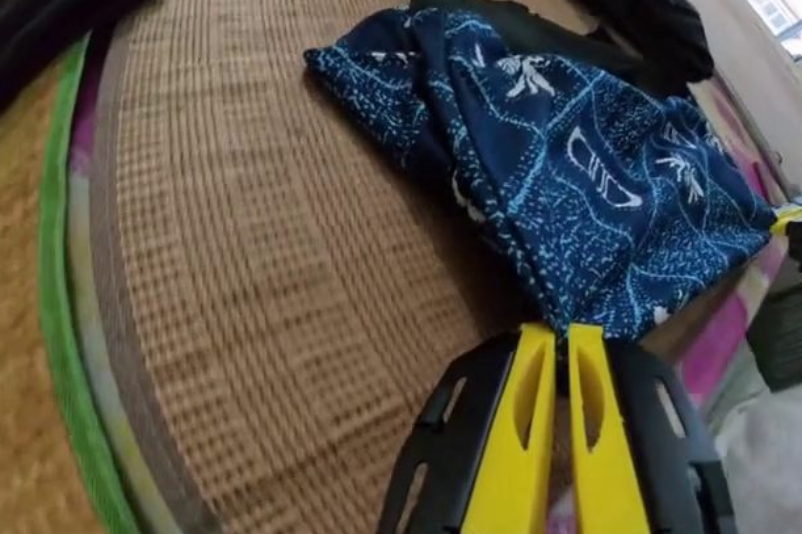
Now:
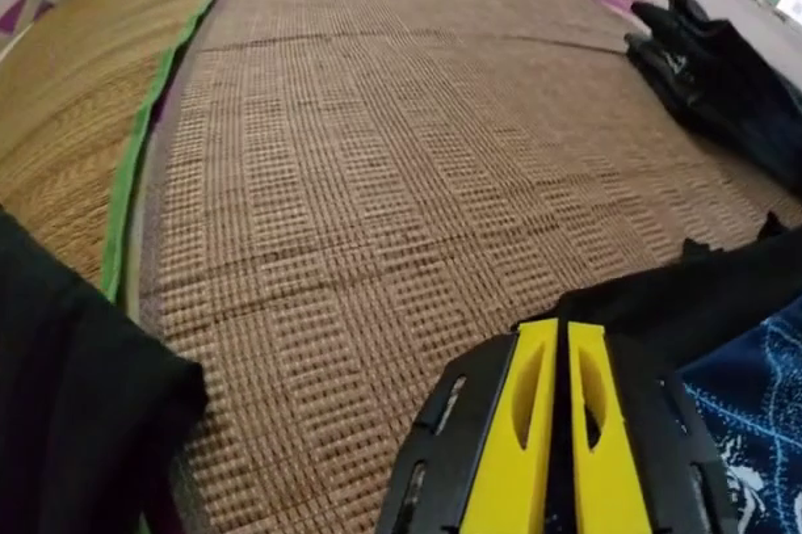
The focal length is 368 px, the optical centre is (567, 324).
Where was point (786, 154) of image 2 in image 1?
[646, 23]
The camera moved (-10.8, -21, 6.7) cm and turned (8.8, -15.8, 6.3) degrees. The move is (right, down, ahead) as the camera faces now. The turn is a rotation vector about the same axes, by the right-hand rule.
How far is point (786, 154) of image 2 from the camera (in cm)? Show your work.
Match in image 1: (646, 23)
Lens distortion: too large to triangulate
Depth by eye ≈ 47.6 cm
